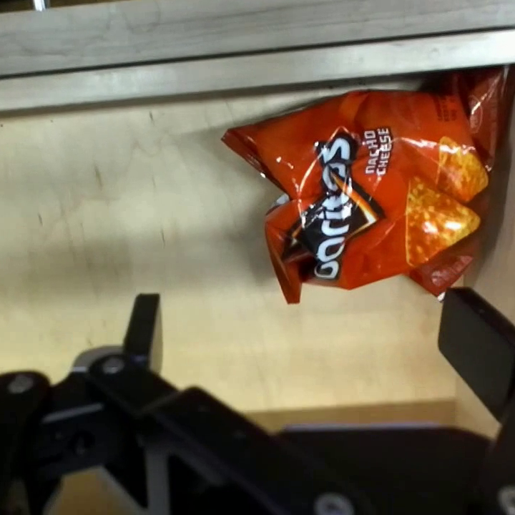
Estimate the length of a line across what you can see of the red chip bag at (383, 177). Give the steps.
Actual span ≈ 9.5 cm
Edge pixels: (367, 90), (401, 275)
Span in the image = √((401 − 367)² + (275 − 90)²) = 188 px
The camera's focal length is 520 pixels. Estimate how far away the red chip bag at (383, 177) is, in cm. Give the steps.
Depth = focal length × actual span / span in the image = 520 × 9.5 / 188 = 26.3 cm
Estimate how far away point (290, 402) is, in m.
0.353
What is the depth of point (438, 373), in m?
0.343
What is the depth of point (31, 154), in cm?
30.4
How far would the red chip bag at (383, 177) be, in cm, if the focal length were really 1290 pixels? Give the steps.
Depth = focal length × actual span / span in the image = 1290 × 9.5 / 188 = 65.2 cm
